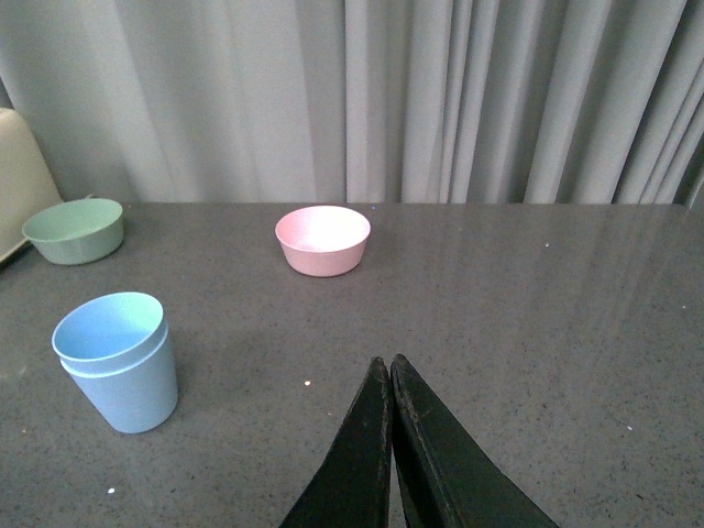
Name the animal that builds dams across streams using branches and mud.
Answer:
The beaver
Tell me if the counter near (528, 308) is nearer to the camera than 100 centimeters. Answer in JSON.
Answer:
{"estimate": true}
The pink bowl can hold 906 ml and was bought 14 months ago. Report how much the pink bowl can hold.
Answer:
906 ml
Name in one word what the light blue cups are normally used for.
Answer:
Drinking
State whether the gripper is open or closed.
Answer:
It is closed.
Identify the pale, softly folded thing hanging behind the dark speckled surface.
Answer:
It is a curtain.
